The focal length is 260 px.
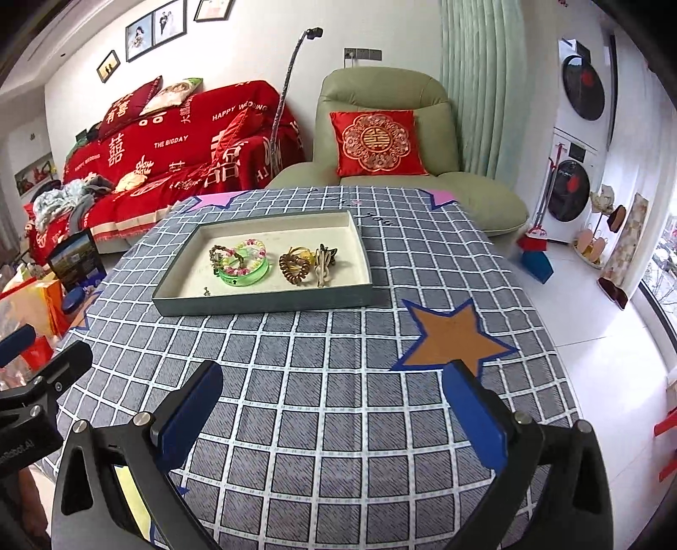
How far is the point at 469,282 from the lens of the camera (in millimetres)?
346

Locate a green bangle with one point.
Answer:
(249, 277)

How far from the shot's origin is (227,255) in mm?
360

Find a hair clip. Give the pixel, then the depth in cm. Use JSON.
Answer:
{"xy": [324, 261], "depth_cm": 35.6}

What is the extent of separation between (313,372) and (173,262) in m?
0.275

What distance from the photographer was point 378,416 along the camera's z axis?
210 millimetres

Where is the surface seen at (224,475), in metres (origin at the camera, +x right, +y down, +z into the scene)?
(-0.091, 0.159, 0.166)

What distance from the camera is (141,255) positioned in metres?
0.435

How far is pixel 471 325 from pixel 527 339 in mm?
82

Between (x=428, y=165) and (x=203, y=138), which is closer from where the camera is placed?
(x=428, y=165)

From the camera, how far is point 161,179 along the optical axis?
4.170 feet

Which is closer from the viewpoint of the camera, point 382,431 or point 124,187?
point 382,431

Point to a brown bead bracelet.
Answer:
[296,267]

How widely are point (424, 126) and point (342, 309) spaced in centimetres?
121.7

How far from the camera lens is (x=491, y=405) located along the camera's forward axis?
0.069m

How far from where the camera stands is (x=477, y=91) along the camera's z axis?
862 mm

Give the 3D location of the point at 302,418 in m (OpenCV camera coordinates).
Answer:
(-0.026, 0.116, 0.212)

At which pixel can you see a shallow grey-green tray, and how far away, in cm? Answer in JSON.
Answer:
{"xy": [262, 302], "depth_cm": 29.7}

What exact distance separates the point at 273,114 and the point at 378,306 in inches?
61.66

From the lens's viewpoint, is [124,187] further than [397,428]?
Yes

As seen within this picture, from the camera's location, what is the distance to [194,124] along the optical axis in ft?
4.255
